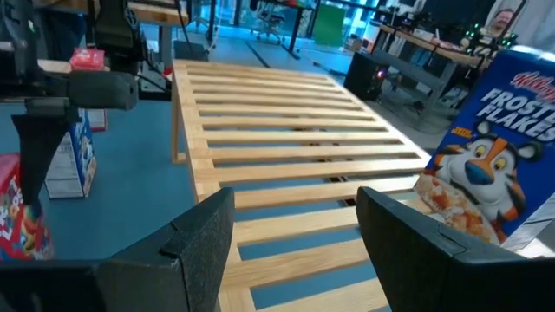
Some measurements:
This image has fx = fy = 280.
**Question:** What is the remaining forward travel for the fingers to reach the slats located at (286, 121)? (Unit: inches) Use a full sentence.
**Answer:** The fingertips would come level with the slats located at (286, 121) after a forward move of 8 in.

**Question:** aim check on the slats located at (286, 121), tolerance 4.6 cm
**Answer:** yes

